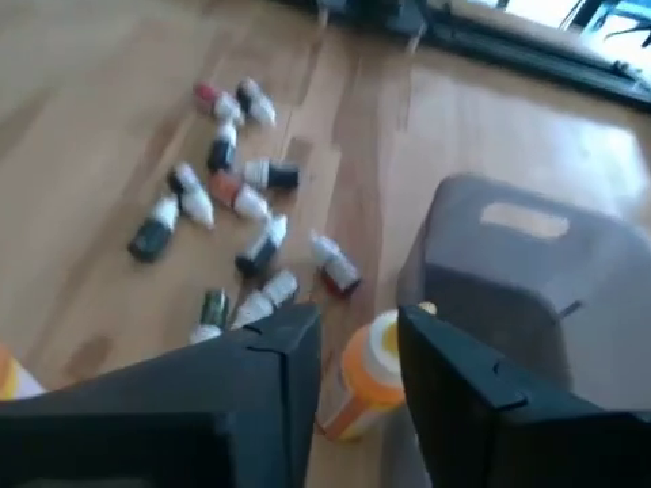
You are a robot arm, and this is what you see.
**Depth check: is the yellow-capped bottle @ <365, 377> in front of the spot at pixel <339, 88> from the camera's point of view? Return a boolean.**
True

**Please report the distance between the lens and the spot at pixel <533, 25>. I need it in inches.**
Maybe 22.7 in.

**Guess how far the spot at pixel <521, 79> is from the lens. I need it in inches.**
The camera is 20.5 in from the spot at pixel <521, 79>.

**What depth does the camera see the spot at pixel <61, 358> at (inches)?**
Somewhere near 9.1 in.

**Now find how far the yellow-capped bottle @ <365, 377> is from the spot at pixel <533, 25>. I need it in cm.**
Close to 59.0 cm.

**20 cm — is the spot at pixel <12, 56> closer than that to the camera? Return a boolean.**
False

